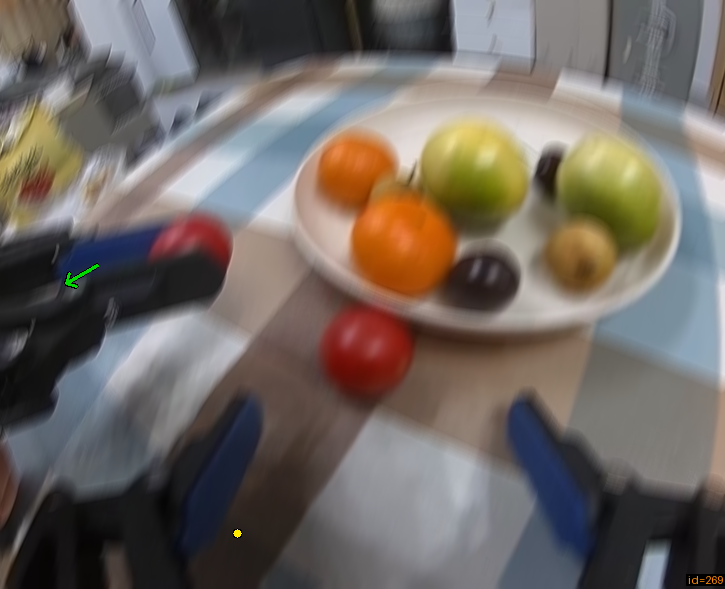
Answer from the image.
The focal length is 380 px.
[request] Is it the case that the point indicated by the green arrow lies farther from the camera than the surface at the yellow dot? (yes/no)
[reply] no
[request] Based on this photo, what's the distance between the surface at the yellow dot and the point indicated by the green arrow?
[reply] around 10.0 cm
